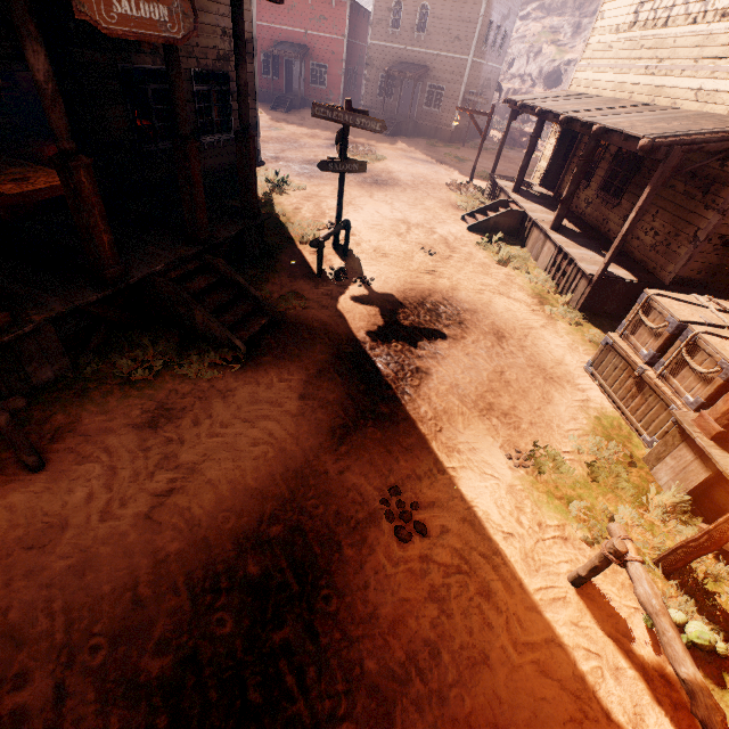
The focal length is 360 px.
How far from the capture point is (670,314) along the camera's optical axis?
18.7 feet

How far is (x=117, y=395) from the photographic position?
17.0ft

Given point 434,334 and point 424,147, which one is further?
point 424,147

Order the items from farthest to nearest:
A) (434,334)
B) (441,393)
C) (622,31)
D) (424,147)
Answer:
(424,147) → (622,31) → (434,334) → (441,393)

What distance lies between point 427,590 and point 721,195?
32.4 ft

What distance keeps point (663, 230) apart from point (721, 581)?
27.1 feet

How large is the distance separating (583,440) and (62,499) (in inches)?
277

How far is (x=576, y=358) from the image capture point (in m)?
7.56

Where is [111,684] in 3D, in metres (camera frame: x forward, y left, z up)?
(2.95, 2.05, -2.58)

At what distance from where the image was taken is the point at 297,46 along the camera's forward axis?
27.4m

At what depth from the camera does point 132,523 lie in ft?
12.8

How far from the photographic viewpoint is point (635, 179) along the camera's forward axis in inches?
401

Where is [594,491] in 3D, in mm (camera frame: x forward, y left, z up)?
(5051, -3180, -1760)

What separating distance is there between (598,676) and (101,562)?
490 centimetres

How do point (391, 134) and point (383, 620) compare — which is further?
point (391, 134)

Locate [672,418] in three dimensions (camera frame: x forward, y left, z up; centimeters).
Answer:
(544, -460, -81)

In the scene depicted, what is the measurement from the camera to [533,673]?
3393mm

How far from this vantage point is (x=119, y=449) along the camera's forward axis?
4527 millimetres

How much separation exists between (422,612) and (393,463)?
5.73ft

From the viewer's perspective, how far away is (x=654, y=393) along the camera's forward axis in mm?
5797

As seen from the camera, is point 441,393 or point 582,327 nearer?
point 441,393

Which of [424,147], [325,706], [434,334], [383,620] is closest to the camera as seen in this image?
[325,706]

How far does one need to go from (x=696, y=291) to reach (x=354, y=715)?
10853 mm
